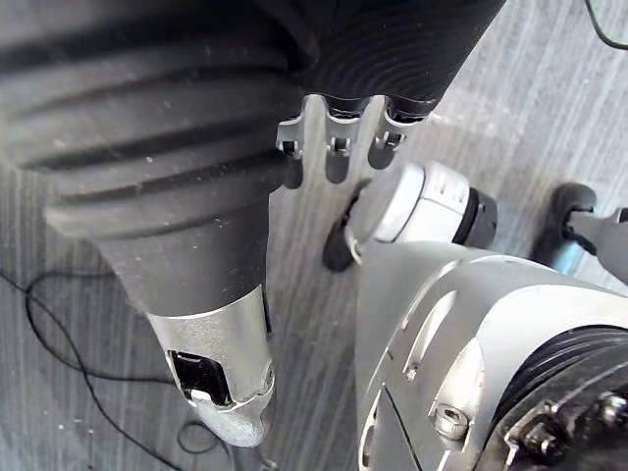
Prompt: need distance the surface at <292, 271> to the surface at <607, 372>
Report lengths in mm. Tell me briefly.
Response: roughly 540 mm

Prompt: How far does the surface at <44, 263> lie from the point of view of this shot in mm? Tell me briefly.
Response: Depth: 675 mm.

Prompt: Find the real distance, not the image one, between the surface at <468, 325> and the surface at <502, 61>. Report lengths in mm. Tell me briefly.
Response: ~569 mm

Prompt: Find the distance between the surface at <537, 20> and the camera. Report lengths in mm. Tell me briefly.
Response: 482 mm or so.

